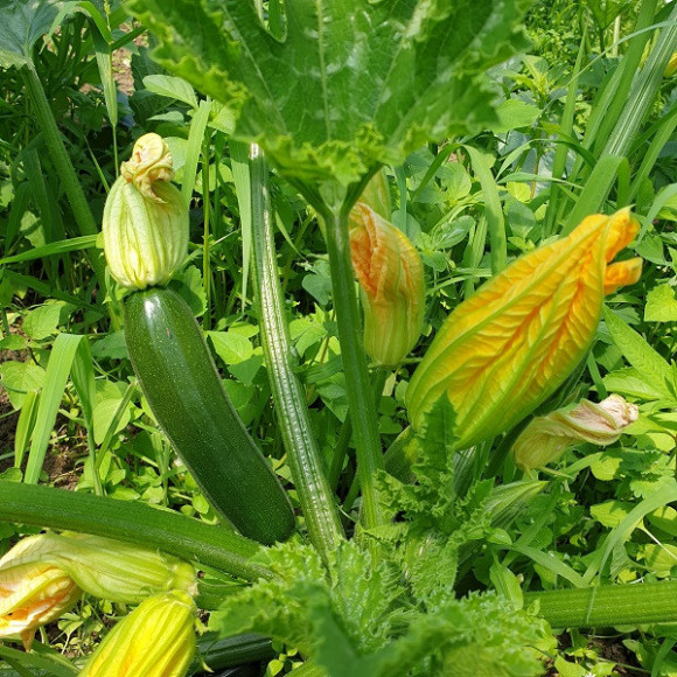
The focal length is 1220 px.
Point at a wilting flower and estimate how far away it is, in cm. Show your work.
Position in the image: (523, 330)
Endpoints: (416, 428), (633, 221)
Size in the image = sqrt((633 - 416)^2 + (428 - 221)^2) = 300 px
True size ≈ 15.8 cm
Distance from the camera = focal length * true size / size in the image = 1220 * 15.8 / 300 = 64.3 cm
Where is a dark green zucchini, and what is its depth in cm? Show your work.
Position in the image: (202, 416)
Endpoints: (134, 292), (272, 542)
Size in the image = sqrt((272 - 134)^2 + (542 - 292)^2) = 286 px
True size ≈ 17.9 cm
Distance from the camera = focal length * true size / size in the image = 1220 * 17.9 / 286 = 76.4 cm
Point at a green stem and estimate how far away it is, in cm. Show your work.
Position in the image: (285, 376)
Endpoints: (253, 145), (323, 551)
Size in the image = sqrt((323 - 253)^2 + (551 - 145)^2) = 412 px
True size ≈ 26.7 cm
Distance from the camera = focal length * true size / size in the image = 1220 * 26.7 / 412 = 79.1 cm
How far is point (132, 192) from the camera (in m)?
0.74
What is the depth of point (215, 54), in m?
0.60
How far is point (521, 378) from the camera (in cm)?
64.8
